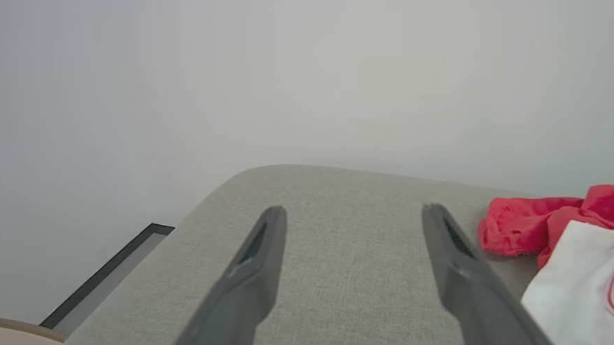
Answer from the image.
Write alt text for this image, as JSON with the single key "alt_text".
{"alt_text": "Two dark gripper fingers in front of a grey fabric-like surface, with red and white cloth at the right and a plain pale wall behind."}

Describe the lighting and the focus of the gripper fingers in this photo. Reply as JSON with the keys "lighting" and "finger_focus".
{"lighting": "soft and even", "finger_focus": "blurry"}

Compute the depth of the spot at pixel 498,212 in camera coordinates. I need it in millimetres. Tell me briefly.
Roughly 300 millimeters.

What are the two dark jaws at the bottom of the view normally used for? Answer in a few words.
Gripping and holding objects

